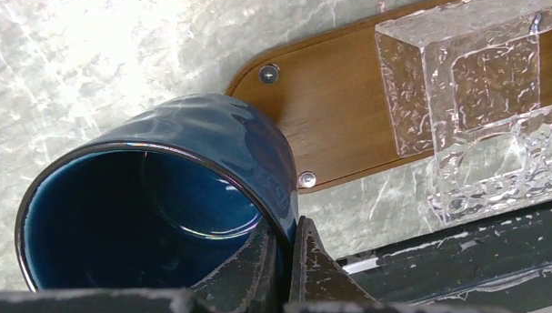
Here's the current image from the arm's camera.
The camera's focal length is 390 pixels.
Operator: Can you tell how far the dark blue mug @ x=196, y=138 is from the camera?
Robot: 12 cm
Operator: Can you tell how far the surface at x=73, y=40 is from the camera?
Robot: 26 cm
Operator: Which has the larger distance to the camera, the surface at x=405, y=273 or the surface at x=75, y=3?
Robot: the surface at x=405, y=273
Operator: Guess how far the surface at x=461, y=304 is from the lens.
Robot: 35 cm
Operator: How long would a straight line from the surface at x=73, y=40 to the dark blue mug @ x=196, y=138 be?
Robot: 18 cm
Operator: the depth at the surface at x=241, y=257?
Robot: 10 cm
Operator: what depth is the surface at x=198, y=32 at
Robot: 26 cm
